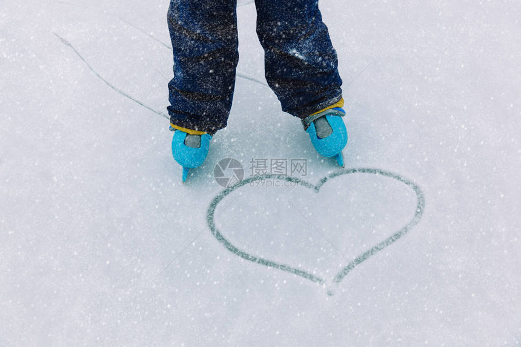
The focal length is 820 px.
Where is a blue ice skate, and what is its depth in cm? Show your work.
Location: (328, 132)
Edge pixels: (320, 112), (341, 166)
Size in the image = sqrt((341 - 320)^2 + (166 - 112)^2) = 58 px
Physical size: about 12.0 cm
Distance from the camera = focal length * physical size / size in the image = 820 * 12.0 / 58 = 169.7 cm
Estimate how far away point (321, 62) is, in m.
1.62
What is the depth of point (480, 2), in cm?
206.9
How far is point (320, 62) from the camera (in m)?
1.62
